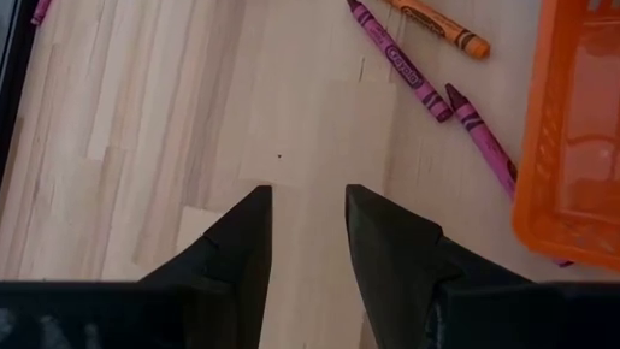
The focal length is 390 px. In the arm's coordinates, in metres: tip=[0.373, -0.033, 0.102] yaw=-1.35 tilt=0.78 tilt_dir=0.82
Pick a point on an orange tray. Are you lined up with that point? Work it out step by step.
Orange tray: pixel (597, 99)
Spot straight below the gripper: (401, 223)
Gap right in the image ≈ 0.088 m
Gap up in the image ≈ 0.049 m
Image right, in the arm's axes = (cos(yaw), sin(yaw)) = (cos(-1.35), sin(-1.35)) = (0.219, -0.976)
Image up, in the arm's axes = (-sin(yaw), cos(yaw)) = (0.976, 0.219)
Move = gap right * image right + gap up * image up = 0.088 * (0.219, -0.976) + 0.049 * (0.976, 0.219) = (0.067, -0.075) m
Goal = tip + move = (0.373, -0.033) + (0.067, -0.075) = (0.440, -0.108) m
Distance to move = sqrt(0.067^2 + (-0.075)^2) = 0.101 m
Lined up (within 0.02 m)? 0.101 >= 0.02, so no
